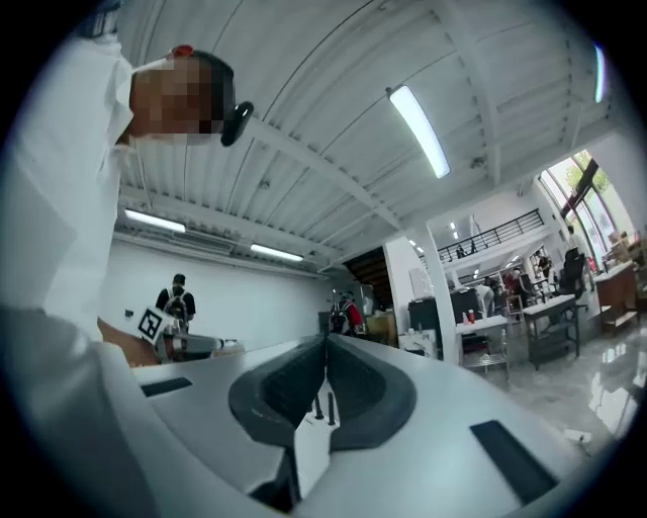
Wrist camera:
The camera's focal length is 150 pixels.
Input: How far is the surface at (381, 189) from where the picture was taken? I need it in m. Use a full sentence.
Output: The surface at (381, 189) lies at roughly 2.18 metres from the camera.
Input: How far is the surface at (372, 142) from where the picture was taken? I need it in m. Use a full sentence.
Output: The surface at (372, 142) lies at roughly 1.48 metres from the camera.
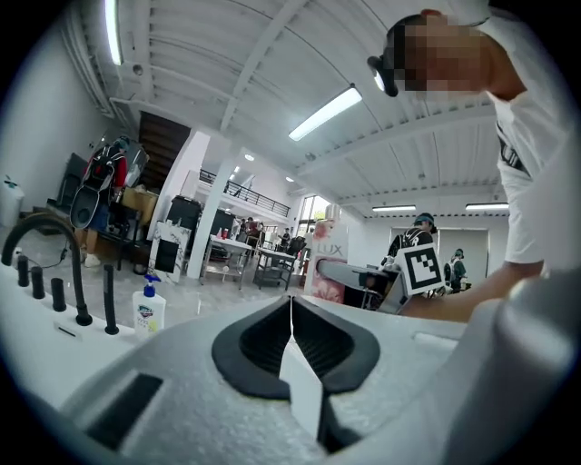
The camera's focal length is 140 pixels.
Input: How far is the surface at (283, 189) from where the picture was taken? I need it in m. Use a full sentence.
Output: The surface at (283, 189) lies at roughly 5.31 metres from the camera.
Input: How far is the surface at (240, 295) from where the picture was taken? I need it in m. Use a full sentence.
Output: The surface at (240, 295) lies at roughly 2.05 metres from the camera.
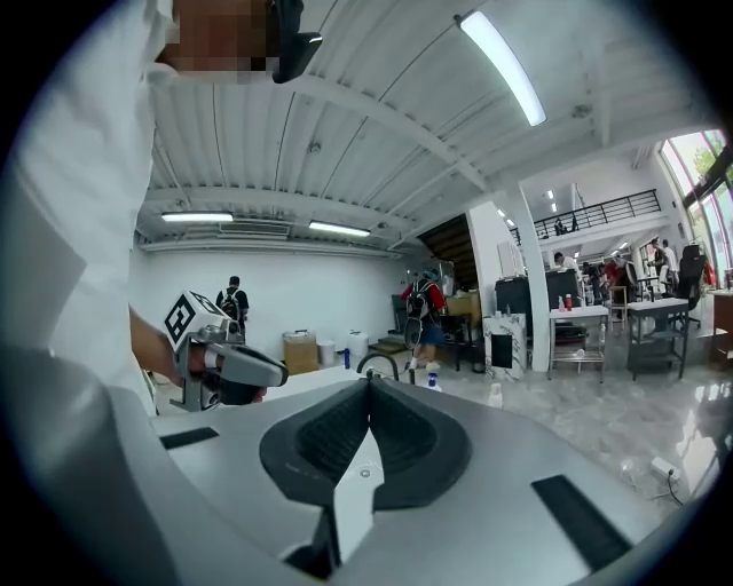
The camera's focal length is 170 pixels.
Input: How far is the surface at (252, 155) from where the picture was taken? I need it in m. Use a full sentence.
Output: The surface at (252, 155) lies at roughly 1.49 metres from the camera.
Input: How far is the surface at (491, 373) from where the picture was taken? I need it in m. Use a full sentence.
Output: The surface at (491, 373) lies at roughly 1.94 metres from the camera.
